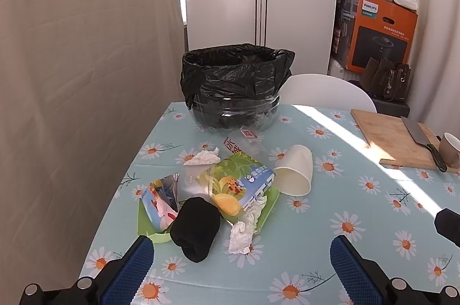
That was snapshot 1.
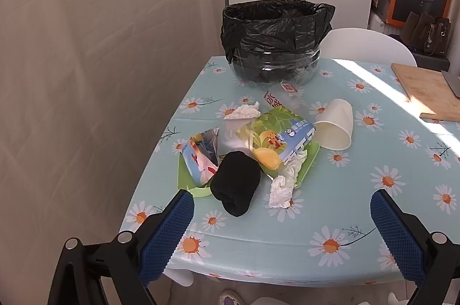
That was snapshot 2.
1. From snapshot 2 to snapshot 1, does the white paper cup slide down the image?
yes
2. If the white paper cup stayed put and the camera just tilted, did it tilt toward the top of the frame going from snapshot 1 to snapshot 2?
no
